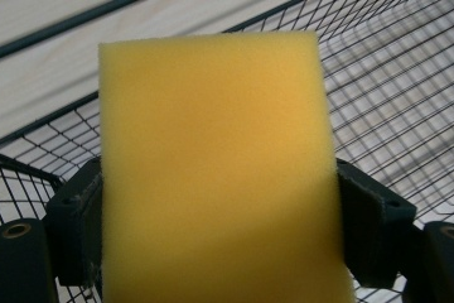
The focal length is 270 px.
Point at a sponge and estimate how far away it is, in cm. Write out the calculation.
Position in the image: (221, 219)
Edges: (102, 170), (334, 167)
Apparent size = √((334 - 102)² + (170 - 167)²) = 232 px
Actual size ≈ 6.2 cm
Distance from the camera = focal length × actual size / apparent size = 270 × 6.2 / 232 = 7.2 cm
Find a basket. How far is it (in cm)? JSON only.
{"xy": [387, 39], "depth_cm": 21.6}
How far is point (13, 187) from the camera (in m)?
0.187
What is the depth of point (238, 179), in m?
0.071
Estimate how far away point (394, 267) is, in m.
0.064
